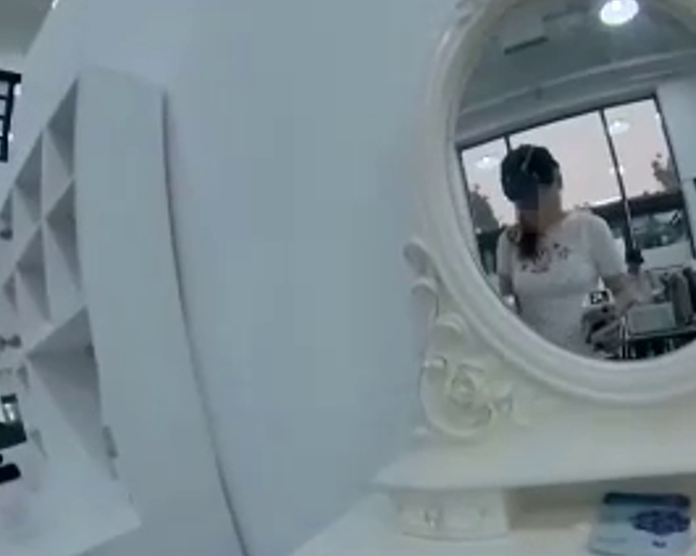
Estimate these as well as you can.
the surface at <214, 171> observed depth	0.978 meters
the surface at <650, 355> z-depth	0.417 meters
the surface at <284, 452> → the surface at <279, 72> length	0.821 meters
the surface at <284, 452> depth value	0.823 meters
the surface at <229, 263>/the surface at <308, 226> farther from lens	the surface at <229, 263>
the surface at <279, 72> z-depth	0.857 meters
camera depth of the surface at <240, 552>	0.911 meters
